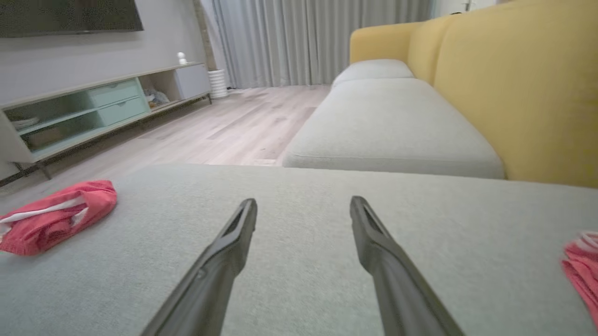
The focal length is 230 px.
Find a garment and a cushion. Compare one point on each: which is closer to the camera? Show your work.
Garment: pixel (56, 214), depth: about 33.9 cm
Cushion: pixel (303, 261), depth: about 26.2 cm
Compare the depths: 26.2 < 33.9
Closer: cushion
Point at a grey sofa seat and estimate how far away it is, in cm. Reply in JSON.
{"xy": [392, 126], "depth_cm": 65.5}
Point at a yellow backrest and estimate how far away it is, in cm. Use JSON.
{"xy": [514, 93], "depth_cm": 54.5}
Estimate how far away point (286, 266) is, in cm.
25.9
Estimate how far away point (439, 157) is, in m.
0.539
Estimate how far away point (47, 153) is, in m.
1.456
